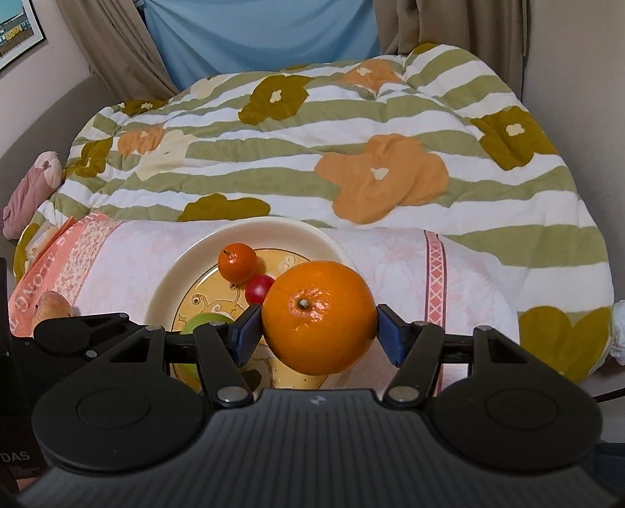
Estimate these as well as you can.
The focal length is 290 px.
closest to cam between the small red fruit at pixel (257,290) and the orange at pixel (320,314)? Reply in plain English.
The closer one is the orange.

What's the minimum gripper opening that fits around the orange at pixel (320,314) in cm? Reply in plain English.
5.0 cm or so.

